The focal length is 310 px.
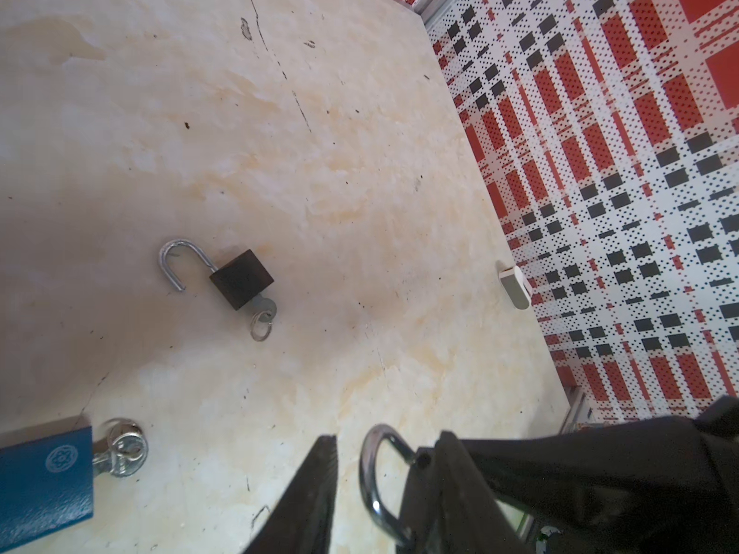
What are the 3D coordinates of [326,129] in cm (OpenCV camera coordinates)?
(-4.4, -14.5, 33.1)

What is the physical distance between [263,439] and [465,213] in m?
0.387

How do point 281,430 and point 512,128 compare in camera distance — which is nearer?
point 281,430

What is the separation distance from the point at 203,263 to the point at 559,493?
8.86 inches

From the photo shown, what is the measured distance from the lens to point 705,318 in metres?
0.435

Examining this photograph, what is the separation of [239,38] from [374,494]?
350mm

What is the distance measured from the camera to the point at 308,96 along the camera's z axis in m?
0.328

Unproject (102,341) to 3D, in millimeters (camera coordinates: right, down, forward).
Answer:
(-145, 33, 180)

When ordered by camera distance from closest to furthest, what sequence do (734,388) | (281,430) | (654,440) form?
(654,440) → (281,430) → (734,388)

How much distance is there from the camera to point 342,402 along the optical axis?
25.9 centimetres

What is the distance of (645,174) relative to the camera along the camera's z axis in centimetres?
44.3

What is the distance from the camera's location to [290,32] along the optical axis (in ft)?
1.101

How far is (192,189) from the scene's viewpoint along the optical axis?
231 millimetres

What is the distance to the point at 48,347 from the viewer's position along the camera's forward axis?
0.167m

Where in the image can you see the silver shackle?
[370, 480]

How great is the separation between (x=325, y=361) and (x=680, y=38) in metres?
0.585

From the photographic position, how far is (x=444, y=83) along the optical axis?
1.788 ft

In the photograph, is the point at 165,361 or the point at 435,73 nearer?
the point at 165,361
